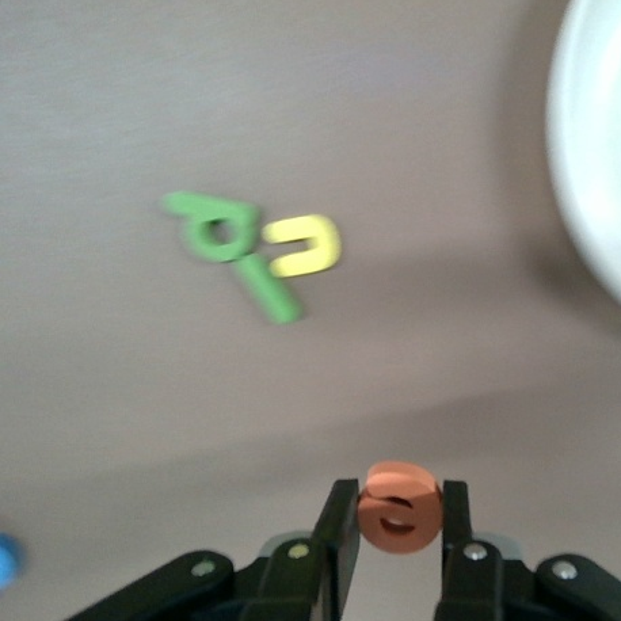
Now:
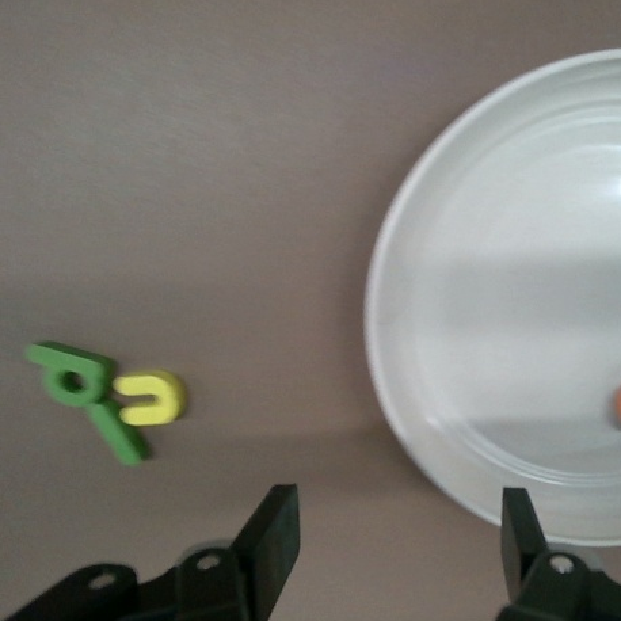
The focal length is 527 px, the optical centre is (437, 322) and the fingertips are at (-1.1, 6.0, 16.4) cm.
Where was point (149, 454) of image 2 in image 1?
[301, 310]
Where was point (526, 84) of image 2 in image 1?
out of view
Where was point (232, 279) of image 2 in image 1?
[385, 103]
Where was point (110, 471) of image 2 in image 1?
[262, 331]
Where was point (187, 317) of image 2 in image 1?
[339, 150]
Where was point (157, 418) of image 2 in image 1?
[315, 264]
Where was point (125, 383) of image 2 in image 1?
[276, 227]
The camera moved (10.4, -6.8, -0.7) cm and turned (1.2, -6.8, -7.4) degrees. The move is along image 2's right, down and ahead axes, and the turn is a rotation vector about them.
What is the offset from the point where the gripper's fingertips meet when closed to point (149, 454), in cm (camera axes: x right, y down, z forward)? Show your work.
Same point in image 1: (301, 310)
Lens distortion: small
With the camera's turn undone = (301, 310) rotated by (-1.2, 6.8, 7.4) degrees = (368, 308)
Disparity in x = 368 − 149 = 219 px
Pixels from centre = 368 − 437 = -69 px
Depth = (focal length × move right − pixels from centre × move ahead) ÷ disparity = (527 × 10.4 − (-69) × (-0.7)) ÷ 219 = (5480.8 − 48.3) ÷ 219 = 5432.5 ÷ 219 = 24.8 cm
Right of the camera ≈ -13.7 cm
Down from the camera ≈ 6.3 cm
Offset = (right, down, depth) − fingertips = (-13.7, 6.3, 24.8) − (-1.1, 6.0, 16.4) = (-12.6, 0.3, 8.4) cm
Between the fingers? no
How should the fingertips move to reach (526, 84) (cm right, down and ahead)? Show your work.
Same point in image 1: out of view, so can't triangulate
Depth by eye ≈ 18.8 cm
Right of the camera = (x − centre x) × depth ÷ focal length = (526 − 437) × 18.8 ÷ 527 = 3.2 cm
Down from the camera = (y − centre y) × depth ÷ focal length = (84 − 322) × 18.8 ÷ 527 = -8.5 cm
Offset = (right, down, depth) − fingertips = (3.2, -8.5, 18.8) − (-1.1, 6.0, 16.4) = (4.3, -14.5, 2.4) cm
Between the fingers? no
